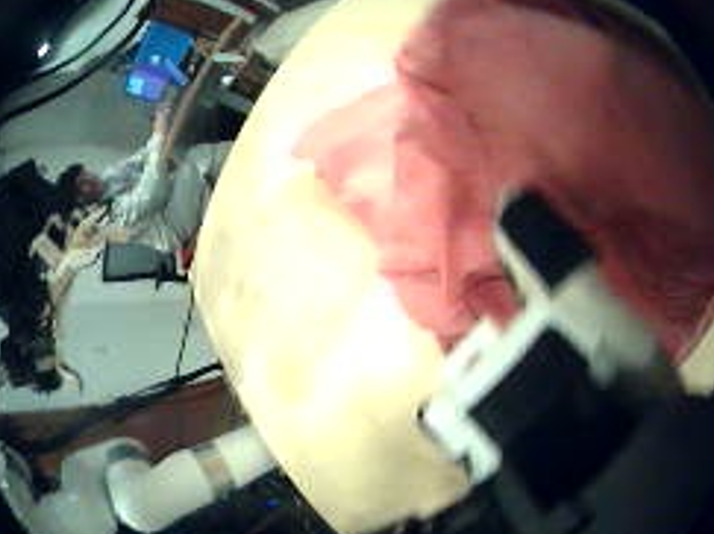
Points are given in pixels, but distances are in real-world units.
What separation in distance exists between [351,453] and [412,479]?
0.071m

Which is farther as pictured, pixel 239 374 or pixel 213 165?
pixel 213 165

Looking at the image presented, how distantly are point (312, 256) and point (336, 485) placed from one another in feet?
0.917

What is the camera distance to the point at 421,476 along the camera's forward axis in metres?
0.140

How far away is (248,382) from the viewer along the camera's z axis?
11.56 inches

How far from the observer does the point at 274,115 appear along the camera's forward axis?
29.1 centimetres

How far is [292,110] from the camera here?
0.267m

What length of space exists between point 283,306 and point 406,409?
171 millimetres

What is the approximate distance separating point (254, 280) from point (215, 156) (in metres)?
0.988

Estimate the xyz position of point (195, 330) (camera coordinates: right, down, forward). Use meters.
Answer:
(-1.401, 0.516, 1.586)

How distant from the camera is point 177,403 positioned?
1.035 metres

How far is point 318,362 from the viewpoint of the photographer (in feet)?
0.698

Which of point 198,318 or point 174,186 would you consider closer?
point 174,186

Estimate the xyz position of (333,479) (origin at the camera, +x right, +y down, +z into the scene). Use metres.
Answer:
(-0.028, 0.257, 0.193)

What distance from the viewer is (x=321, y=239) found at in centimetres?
21.7

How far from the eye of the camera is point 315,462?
0.210m

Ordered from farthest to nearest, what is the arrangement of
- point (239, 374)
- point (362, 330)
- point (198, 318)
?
point (198, 318)
point (239, 374)
point (362, 330)

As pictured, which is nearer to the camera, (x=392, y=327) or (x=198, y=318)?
(x=392, y=327)

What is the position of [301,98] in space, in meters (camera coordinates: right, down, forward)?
(-0.075, -0.235, 0.259)

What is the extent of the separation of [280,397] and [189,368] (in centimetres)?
166.5

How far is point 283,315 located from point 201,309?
29.9 cm

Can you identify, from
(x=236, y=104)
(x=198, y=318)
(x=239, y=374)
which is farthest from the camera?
(x=198, y=318)

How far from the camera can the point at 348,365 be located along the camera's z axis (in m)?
0.192
